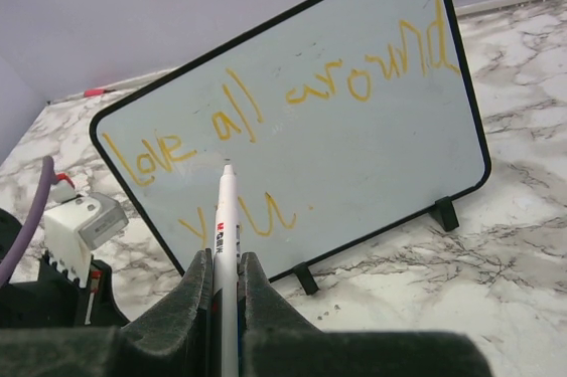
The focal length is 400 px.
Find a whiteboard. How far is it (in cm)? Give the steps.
Location: (338, 107)
Opposite edges: (137, 207), (465, 59)
Size in the image = √((465 - 137)² + (207 - 59)²) = 360 px
Real size ≈ 29.5 cm
Depth = focal length × real size / size in the image = 400 × 29.5 / 360 = 32.8 cm
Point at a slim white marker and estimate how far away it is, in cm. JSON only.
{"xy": [227, 226], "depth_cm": 15.3}
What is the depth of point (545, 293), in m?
0.31
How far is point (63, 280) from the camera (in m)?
0.33
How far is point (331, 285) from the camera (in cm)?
37.8
